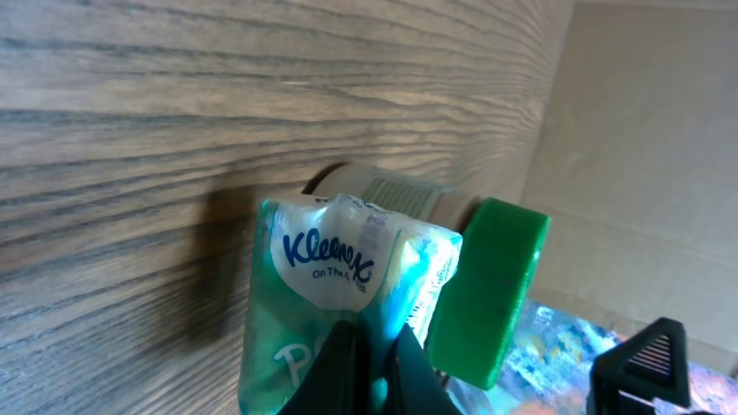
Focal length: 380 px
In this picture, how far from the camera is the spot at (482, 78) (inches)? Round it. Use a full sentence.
The distance from the camera to the spot at (482, 78) is 12 in.

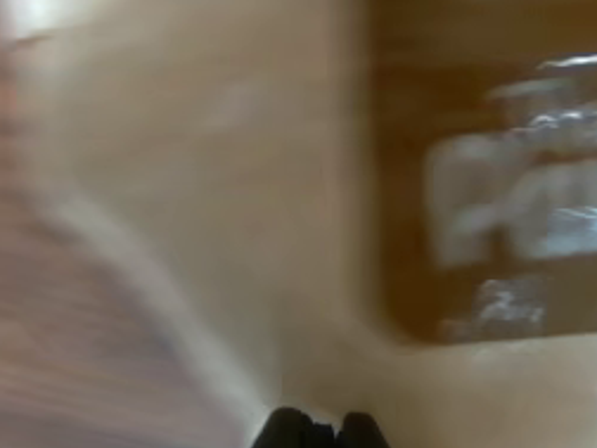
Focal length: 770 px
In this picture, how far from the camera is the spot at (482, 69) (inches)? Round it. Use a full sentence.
The distance from the camera to the spot at (482, 69) is 4 in.

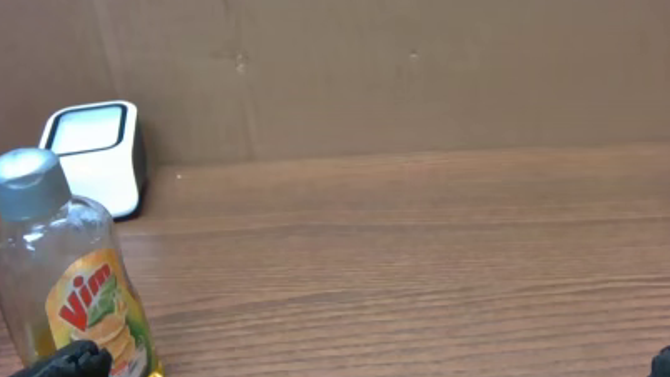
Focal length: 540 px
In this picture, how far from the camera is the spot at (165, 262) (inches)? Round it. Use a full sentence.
The distance from the camera to the spot at (165, 262) is 19 in.

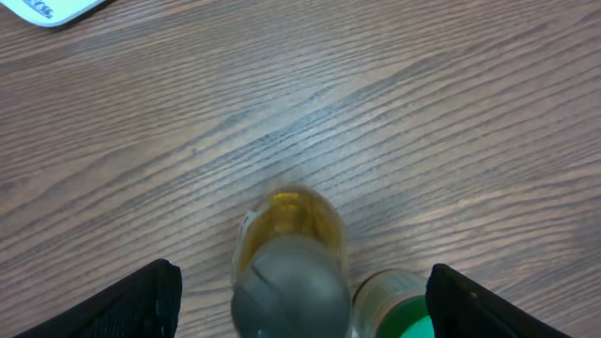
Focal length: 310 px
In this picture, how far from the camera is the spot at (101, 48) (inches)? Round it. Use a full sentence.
The distance from the camera to the spot at (101, 48) is 9 in.

